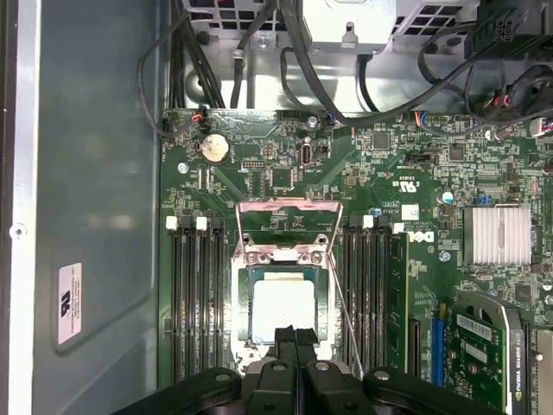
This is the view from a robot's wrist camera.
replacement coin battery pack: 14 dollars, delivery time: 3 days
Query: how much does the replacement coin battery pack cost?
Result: it costs 14 dollars.
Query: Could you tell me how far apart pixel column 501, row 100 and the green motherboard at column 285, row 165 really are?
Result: Around 16.5 cm
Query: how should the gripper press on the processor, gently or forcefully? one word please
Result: gently
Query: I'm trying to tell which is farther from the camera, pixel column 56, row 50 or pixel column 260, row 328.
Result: Pixel column 260, row 328
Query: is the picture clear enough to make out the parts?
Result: yeah, it's bright and mostly sharp, though the shiny metal square in the middle is a bit washed out.
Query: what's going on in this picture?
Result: a black gripper is reaching over a processor socket on a green circuit board inside an open metal computer case.
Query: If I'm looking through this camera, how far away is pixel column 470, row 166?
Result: Around 26.0 cm
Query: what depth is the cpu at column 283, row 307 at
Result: Around 24.5 cm
